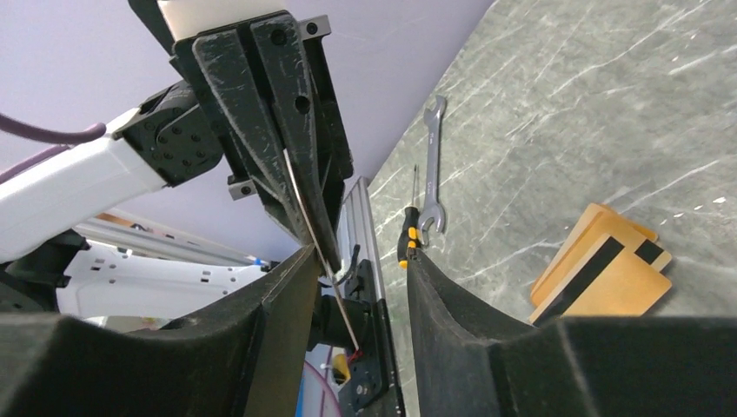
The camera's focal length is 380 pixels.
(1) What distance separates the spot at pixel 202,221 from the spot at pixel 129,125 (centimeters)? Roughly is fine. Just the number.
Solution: 49
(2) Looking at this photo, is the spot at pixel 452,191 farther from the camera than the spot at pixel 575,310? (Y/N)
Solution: Y
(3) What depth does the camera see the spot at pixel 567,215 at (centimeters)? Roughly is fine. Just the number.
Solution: 30
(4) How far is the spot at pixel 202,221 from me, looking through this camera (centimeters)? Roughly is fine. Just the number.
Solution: 73
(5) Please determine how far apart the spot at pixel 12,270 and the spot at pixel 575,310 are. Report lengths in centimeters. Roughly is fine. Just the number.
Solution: 47
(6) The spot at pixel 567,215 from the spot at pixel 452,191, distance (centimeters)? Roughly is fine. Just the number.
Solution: 16
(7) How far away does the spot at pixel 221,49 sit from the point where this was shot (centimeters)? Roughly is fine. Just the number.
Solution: 17
